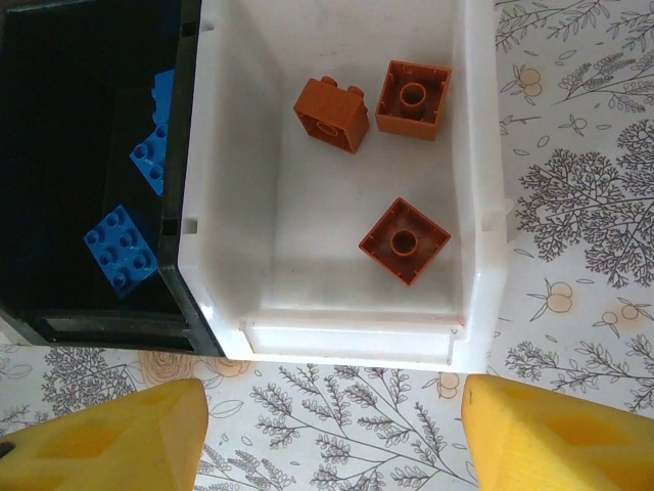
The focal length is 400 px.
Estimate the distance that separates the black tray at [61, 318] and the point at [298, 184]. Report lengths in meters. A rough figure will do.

0.14 m

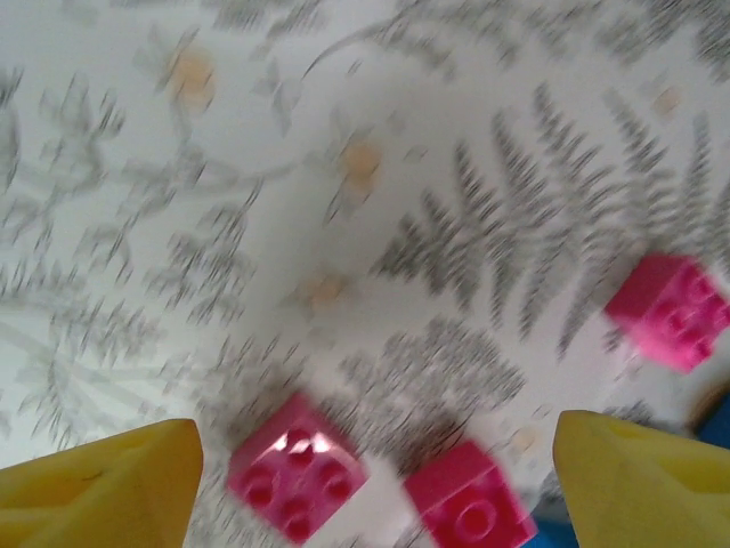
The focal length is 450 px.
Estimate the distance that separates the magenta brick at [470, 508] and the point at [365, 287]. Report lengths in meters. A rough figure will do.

0.08 m

